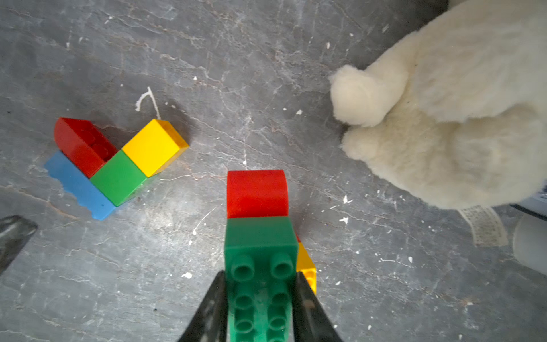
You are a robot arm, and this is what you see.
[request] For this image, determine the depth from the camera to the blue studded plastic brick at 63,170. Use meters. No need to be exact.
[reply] 0.16 m
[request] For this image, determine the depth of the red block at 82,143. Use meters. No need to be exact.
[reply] 0.16 m
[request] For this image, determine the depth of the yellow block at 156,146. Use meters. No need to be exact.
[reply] 0.17 m
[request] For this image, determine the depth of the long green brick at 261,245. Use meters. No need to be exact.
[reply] 0.08 m
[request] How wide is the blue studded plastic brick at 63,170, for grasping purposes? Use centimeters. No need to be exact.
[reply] 2 cm
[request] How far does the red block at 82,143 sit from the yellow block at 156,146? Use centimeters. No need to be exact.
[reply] 6 cm
